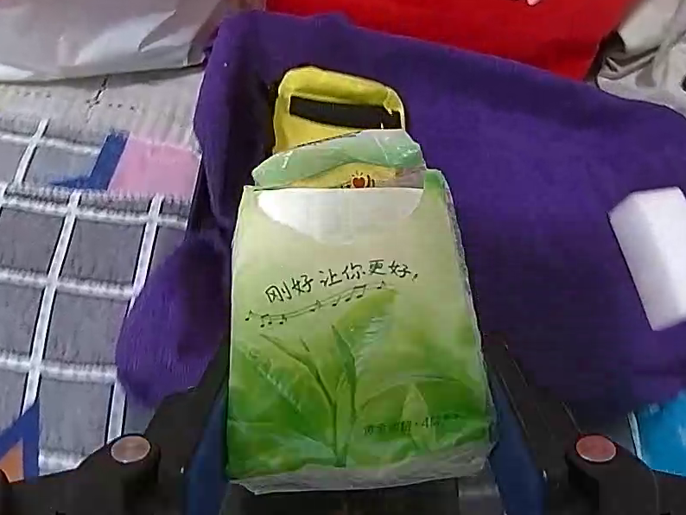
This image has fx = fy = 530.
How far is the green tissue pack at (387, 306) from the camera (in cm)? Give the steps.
Physical span ≈ 5.1 cm
Endpoints: (231, 312), (472, 304)
Apparent span = √((472 − 231)² + (312 − 304)²) = 241 px
Distance = focal length × physical span / apparent span = 530 × 5.1 / 241 = 11.2 cm
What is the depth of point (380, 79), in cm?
30.9
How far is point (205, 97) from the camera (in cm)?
24.6
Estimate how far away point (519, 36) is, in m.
0.317
